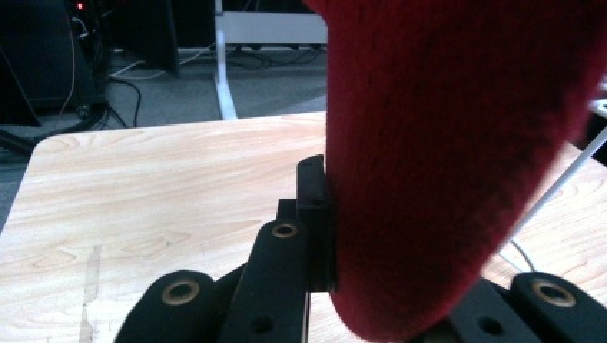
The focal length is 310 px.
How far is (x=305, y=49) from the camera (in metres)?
2.20

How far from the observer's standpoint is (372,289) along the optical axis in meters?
0.07

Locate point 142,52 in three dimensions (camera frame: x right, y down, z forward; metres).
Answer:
(-0.831, -0.618, 1.590)

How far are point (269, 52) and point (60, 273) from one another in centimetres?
203.6

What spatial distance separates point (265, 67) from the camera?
1.91 m

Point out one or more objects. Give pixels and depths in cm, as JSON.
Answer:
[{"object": "fuzzy red cloth", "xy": [443, 156], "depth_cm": 4.7}]

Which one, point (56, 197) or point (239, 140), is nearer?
point (56, 197)

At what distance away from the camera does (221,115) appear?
147.0 cm

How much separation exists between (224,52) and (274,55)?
602mm

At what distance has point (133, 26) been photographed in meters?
1.52

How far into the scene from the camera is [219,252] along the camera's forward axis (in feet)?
0.98

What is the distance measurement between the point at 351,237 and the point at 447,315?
0.03m

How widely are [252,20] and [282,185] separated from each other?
4.541 ft

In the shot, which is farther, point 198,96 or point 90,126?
point 198,96

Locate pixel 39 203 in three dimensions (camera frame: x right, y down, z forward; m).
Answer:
(-0.268, 0.032, 0.313)

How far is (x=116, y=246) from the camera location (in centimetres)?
28.9

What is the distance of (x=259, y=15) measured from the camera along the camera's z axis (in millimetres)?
1506

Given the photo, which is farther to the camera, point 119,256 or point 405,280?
point 119,256
